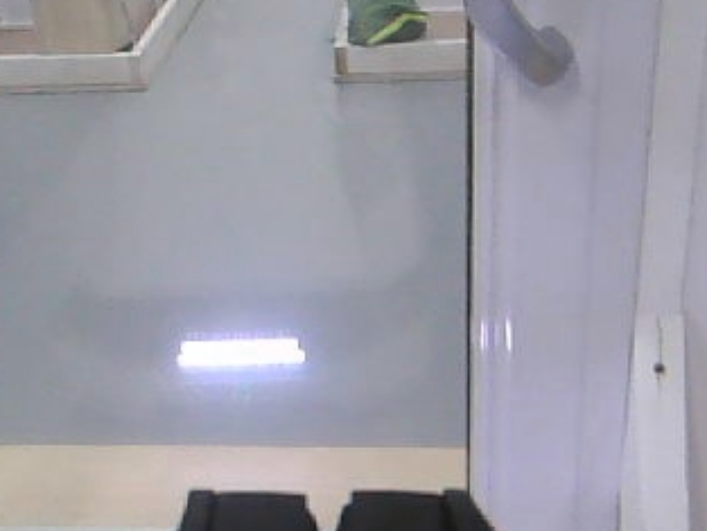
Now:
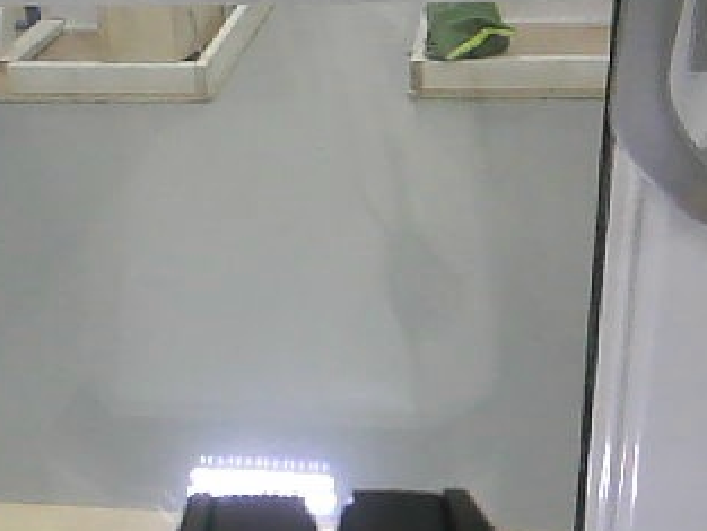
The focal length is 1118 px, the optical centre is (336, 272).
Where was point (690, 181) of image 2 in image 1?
[527, 51]
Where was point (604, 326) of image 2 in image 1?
[473, 182]
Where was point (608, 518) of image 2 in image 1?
[488, 343]
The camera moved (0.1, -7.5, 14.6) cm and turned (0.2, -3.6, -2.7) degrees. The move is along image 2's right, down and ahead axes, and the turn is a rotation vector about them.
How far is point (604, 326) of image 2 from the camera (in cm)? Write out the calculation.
In image 1: (473, 182)
Lens distortion: small
Corrected for the turn = (473, 182) rotated by (-0.2, 3.6, 2.7) degrees = (549, 193)
Disparity in y = 193 - 326 = -133 px
Pixels from centre = 193 - 272 = -79 px
Depth = (focal length * move down - pixels from centre * move ahead) / disparity = (1118 * (-7.5) - (-79) * 14.6) / (-133) = (-8385 - (-1153.4)) / (-133) = -7231.6 / (-133) = 54.4 cm
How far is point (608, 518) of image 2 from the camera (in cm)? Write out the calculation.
In image 1: (488, 343)
Lens distortion: small
Corrected for the turn = (488, 343) rotated by (-0.2, 3.6, 2.7) degrees = (557, 357)
Disparity in y = 357 - 518 = -161 px
Pixels from centre = 357 - 272 = 85 px
Depth = (focal length * move down - pixels from centre * move ahead) / disparity = (1118 * (-7.5) - 85 * 14.6) / (-161) = (-8385 - 1241) / (-161) = -9626 / (-161) = 59.8 cm
